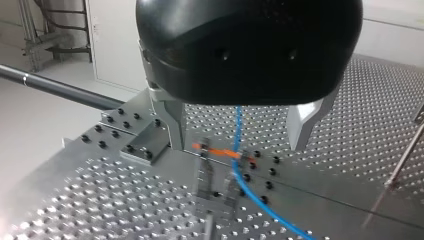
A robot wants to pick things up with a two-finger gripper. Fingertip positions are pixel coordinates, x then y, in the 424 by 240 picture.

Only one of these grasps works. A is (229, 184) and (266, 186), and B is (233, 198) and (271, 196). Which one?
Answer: B

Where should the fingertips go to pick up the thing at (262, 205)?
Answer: [[241, 210], [265, 190]]

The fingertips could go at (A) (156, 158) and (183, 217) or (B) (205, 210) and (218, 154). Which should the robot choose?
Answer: B

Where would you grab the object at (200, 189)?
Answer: [[182, 169], [242, 179]]

